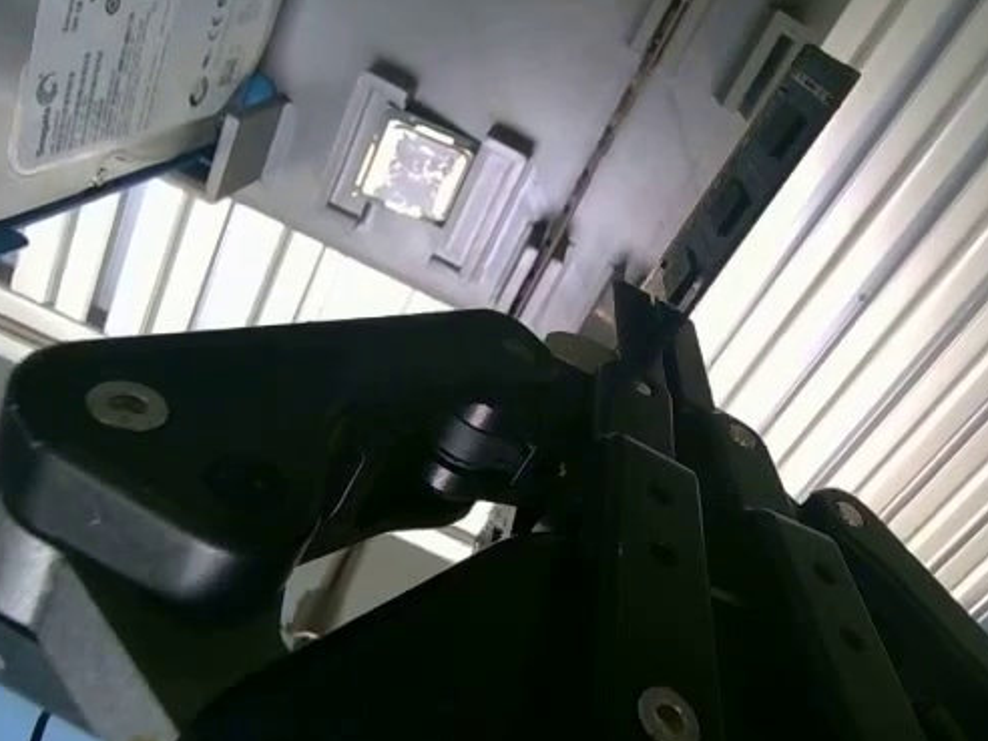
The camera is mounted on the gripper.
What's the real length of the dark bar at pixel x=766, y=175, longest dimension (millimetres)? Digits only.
53
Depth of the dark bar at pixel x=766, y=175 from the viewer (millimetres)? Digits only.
137
